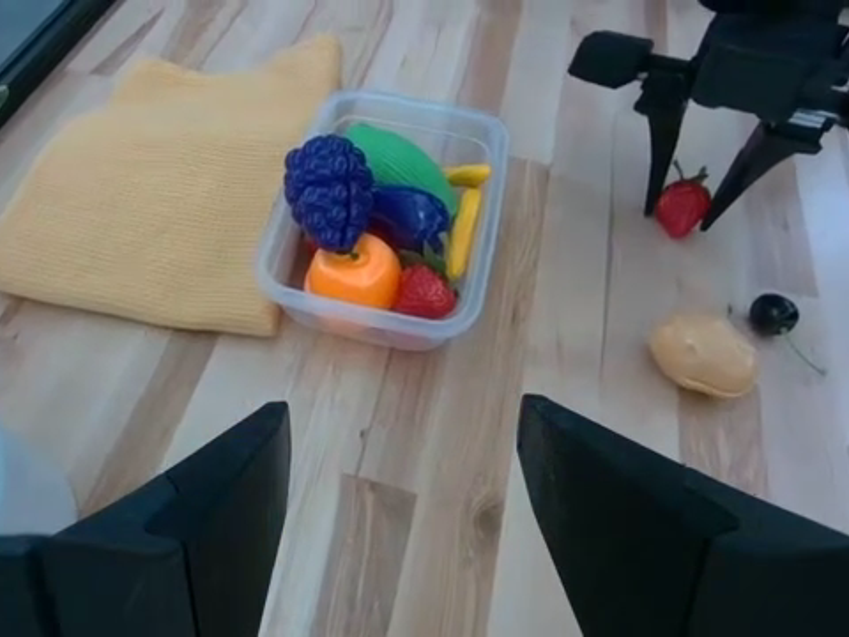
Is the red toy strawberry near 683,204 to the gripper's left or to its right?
For the red toy strawberry near 683,204, it's right.
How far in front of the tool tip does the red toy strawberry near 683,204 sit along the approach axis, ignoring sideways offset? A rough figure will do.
Around 11 in forward.
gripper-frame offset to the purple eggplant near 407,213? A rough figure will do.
1 in to the right, 0 in up and 9 in forward, relative to the hand.
